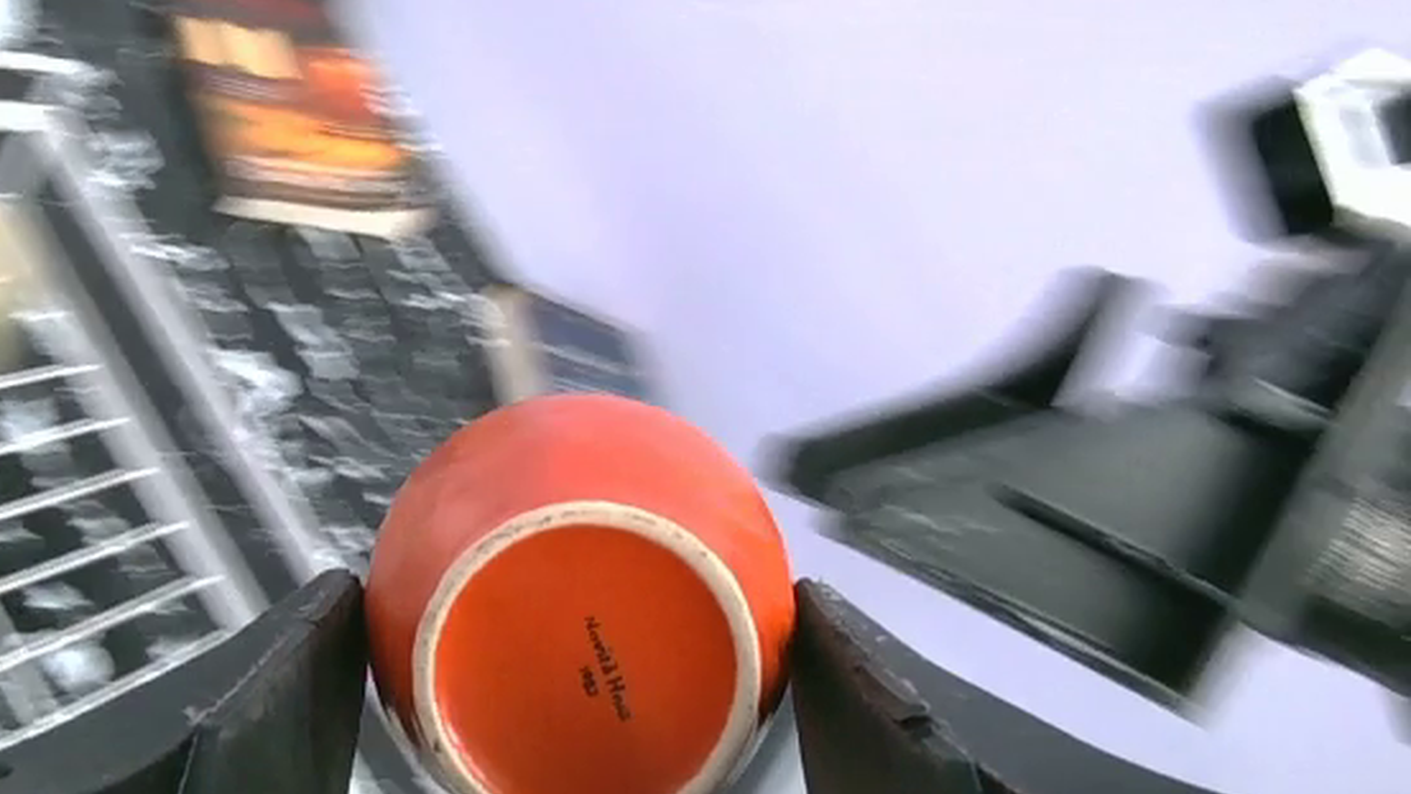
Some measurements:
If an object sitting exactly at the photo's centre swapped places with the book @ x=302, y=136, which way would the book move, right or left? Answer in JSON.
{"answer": "right"}
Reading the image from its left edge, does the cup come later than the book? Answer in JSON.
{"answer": "yes"}
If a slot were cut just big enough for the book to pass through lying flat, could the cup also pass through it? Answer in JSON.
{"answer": "yes"}
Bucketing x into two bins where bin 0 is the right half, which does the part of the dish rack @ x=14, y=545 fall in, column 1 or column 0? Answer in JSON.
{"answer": "column 1"}
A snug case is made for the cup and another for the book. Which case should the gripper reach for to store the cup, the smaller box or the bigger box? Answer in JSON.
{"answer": "the smaller box"}
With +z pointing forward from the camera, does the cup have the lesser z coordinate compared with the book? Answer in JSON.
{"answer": "yes"}
